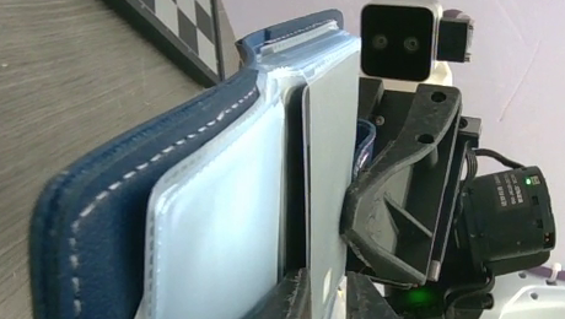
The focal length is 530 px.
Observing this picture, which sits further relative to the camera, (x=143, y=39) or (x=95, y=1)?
(x=143, y=39)

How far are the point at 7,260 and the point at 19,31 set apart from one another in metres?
0.145

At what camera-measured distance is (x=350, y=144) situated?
0.583 feet

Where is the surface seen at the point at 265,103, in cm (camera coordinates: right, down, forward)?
(-0.3, -1.2, 11.8)

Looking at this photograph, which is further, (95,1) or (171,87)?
(171,87)

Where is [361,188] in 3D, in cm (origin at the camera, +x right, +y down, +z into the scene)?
(2.8, 1.0, 18.6)

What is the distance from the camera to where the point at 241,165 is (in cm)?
10.6

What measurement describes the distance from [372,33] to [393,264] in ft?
0.476

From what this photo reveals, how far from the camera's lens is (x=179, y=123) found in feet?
0.327

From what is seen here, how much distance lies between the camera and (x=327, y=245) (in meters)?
0.164

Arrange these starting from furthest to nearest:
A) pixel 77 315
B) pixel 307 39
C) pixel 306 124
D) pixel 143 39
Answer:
pixel 143 39 > pixel 307 39 > pixel 306 124 > pixel 77 315

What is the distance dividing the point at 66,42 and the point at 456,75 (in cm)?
49.4

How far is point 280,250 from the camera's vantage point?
0.133m

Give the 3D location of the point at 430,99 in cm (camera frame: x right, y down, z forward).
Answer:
(7.3, -2.9, 26.0)

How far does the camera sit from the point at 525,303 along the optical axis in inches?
14.39

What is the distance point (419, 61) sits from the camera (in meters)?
0.296

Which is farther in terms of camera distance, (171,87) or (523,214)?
(171,87)

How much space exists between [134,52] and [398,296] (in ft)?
0.974

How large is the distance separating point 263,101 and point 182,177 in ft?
0.110

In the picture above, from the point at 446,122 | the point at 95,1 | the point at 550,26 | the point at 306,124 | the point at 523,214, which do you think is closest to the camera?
the point at 306,124

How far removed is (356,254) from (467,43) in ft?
0.516

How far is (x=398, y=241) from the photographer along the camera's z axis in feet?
0.773

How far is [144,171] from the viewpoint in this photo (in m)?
0.088
